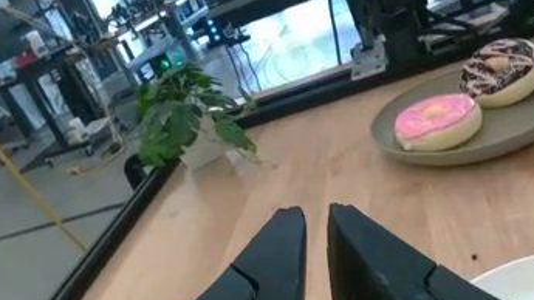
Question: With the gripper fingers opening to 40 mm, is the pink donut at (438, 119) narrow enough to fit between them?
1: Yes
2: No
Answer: 2

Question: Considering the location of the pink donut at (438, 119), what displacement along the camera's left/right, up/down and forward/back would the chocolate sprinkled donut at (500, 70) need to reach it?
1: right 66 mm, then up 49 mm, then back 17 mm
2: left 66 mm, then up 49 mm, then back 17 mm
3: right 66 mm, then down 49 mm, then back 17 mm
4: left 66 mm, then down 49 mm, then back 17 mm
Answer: 4

